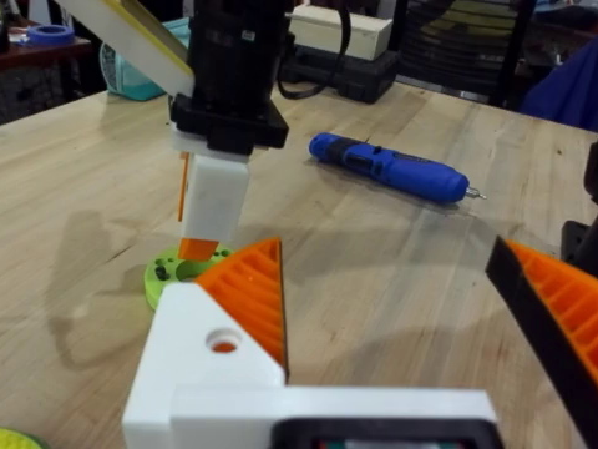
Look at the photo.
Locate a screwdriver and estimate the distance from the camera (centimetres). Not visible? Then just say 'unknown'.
(393, 167), 57.9 cm
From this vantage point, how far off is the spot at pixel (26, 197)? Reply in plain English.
The spot at pixel (26, 197) sits about 48.1 cm away.
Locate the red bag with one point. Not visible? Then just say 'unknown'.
unknown
